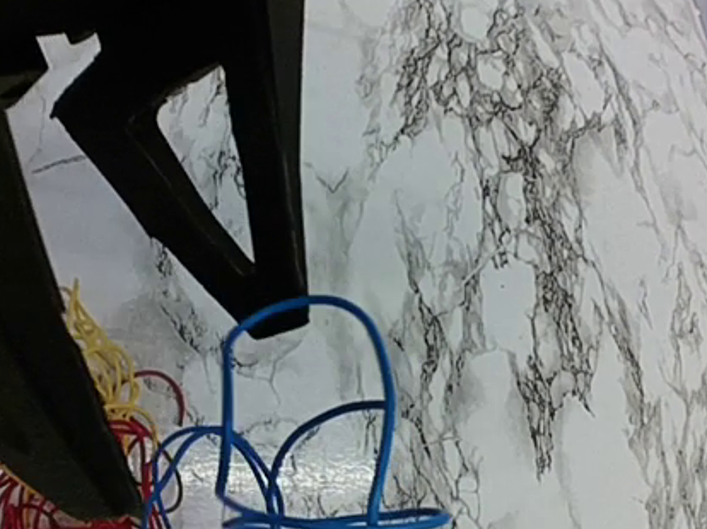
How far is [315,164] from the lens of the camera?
0.974ft

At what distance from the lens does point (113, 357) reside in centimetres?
23.0

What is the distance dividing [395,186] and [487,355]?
10.4 cm

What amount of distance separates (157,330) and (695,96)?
1.751 ft

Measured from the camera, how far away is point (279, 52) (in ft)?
0.351

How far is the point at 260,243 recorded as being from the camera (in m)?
0.120

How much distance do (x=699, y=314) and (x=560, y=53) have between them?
23.0 cm

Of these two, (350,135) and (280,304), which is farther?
(350,135)

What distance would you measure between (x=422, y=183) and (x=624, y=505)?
0.236 m

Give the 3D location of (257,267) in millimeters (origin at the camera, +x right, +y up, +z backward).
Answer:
(-20, -1, -123)

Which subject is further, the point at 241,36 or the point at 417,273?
the point at 417,273

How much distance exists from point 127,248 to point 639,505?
0.338 meters

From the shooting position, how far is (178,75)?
11.4cm

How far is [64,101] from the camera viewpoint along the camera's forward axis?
0.414ft

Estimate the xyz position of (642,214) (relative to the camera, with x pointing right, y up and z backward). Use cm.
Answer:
(21.6, 3.9, -40.3)

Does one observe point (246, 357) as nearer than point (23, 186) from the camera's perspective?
No

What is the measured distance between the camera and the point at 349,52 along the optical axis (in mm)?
328

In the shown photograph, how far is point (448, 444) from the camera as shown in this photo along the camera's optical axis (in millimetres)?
284

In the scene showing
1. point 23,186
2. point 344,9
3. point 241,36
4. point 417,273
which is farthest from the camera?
point 344,9

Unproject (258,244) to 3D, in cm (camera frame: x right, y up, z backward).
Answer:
(-2.0, 0.4, -12.1)

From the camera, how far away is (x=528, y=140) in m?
0.369

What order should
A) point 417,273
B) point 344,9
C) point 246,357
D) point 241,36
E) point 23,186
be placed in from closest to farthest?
point 23,186 → point 241,36 → point 246,357 → point 417,273 → point 344,9

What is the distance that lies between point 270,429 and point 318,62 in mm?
198
